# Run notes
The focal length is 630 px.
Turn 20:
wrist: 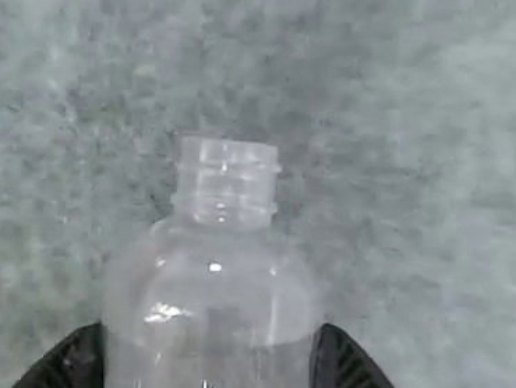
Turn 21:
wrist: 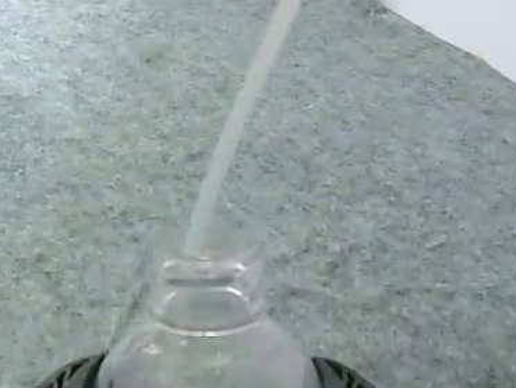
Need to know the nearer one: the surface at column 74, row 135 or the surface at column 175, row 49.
surface at column 74, row 135
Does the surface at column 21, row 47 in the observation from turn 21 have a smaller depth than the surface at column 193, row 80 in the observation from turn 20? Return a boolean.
false
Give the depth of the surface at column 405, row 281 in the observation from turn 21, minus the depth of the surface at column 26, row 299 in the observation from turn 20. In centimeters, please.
12.6
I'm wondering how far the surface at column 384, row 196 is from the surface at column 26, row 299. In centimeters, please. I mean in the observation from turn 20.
10.4
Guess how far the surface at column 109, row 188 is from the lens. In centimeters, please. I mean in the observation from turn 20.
16.6
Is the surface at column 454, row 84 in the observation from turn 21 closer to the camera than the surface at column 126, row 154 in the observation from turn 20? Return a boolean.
false
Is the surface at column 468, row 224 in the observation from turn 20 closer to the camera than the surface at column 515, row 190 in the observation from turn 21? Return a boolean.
true
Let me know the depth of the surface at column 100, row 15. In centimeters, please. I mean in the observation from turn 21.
39.1
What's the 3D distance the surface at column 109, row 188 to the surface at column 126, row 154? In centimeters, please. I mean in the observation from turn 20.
1.0
